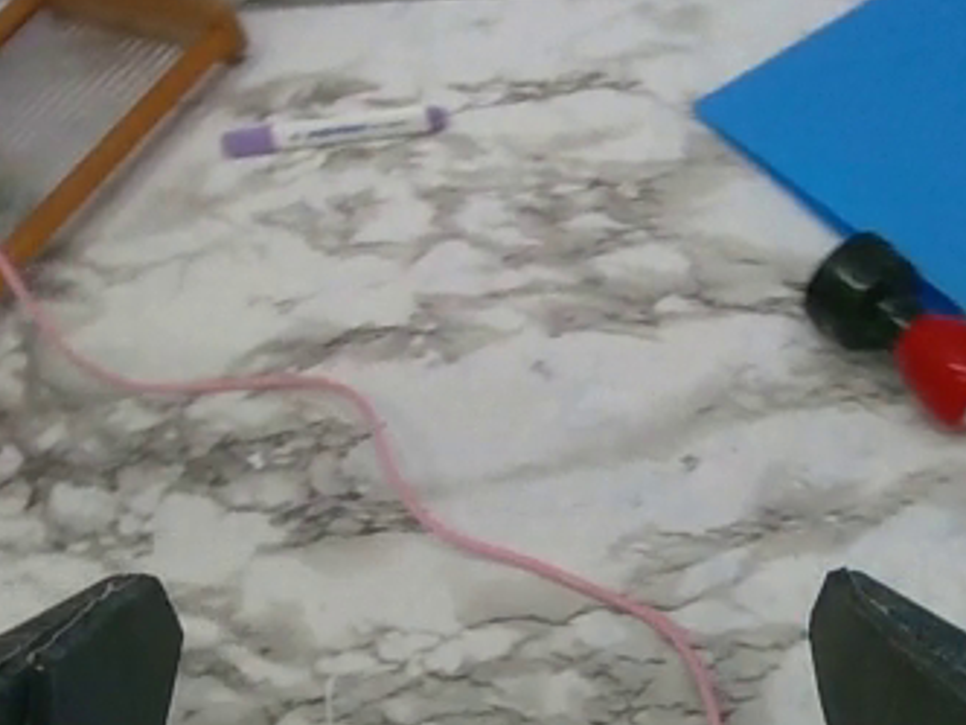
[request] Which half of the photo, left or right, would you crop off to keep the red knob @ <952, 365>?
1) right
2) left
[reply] 2
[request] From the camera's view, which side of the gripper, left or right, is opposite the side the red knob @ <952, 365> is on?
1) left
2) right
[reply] 1
